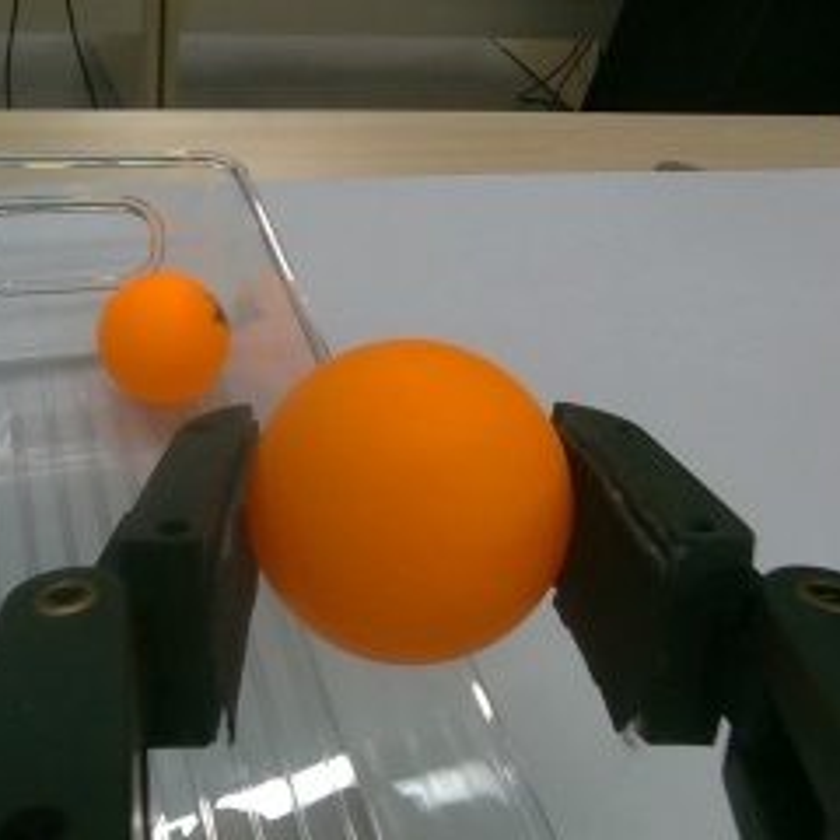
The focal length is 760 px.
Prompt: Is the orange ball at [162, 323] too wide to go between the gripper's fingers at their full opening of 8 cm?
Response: No.

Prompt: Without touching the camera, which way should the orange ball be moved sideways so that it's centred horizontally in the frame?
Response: Right.

